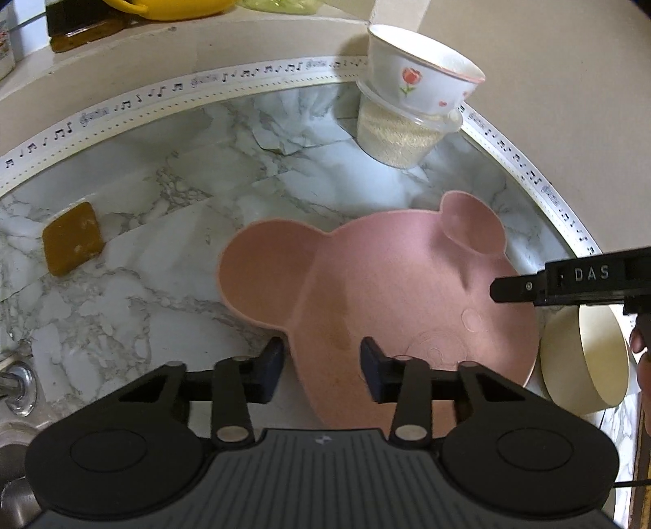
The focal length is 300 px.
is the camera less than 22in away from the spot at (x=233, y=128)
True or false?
true
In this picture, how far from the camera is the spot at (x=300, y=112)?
11.1in
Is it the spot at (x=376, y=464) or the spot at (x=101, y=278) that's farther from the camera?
the spot at (x=101, y=278)
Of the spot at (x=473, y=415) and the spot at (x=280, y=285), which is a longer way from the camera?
the spot at (x=280, y=285)
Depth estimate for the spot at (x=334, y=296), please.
7.7in
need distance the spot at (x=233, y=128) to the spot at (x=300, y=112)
2.9in
